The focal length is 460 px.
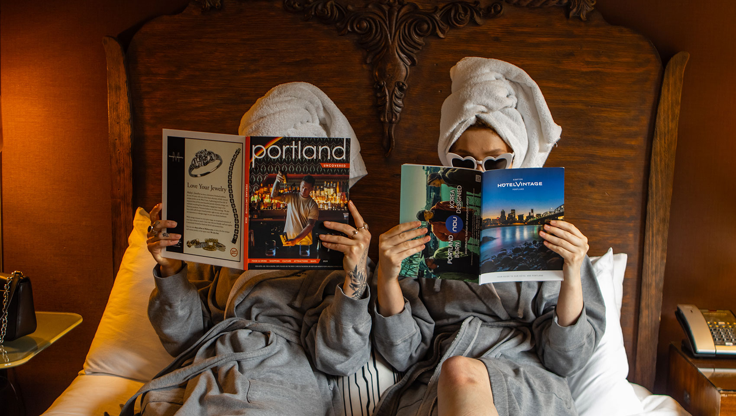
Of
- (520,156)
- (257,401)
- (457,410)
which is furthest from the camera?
(520,156)

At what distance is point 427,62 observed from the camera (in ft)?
5.87

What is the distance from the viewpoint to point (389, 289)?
4.28 feet

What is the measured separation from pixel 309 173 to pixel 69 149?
1.36 metres

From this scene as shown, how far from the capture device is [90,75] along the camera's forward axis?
1977mm

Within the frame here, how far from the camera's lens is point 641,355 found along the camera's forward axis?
1816 mm

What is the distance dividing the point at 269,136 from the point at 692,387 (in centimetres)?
164

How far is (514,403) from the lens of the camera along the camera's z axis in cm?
107

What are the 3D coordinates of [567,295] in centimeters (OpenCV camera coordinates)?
(54, 23, 125)

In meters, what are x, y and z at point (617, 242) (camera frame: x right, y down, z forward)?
(0.97, 0.13, 1.81)

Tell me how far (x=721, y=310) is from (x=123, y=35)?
258cm

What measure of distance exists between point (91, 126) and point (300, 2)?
1043 millimetres

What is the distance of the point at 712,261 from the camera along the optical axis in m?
1.83

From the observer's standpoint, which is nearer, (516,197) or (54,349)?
(516,197)

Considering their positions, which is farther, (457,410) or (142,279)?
(142,279)

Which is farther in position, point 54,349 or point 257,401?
point 54,349

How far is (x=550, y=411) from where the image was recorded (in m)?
1.14

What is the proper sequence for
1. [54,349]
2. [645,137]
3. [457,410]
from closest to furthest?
[457,410] < [645,137] < [54,349]

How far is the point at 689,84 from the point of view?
1.79 meters

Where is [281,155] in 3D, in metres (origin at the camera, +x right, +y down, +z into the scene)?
(-0.24, -0.14, 1.26)

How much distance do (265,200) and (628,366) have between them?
4.87 feet

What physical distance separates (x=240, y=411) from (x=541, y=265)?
854 mm

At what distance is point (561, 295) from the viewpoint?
126 cm
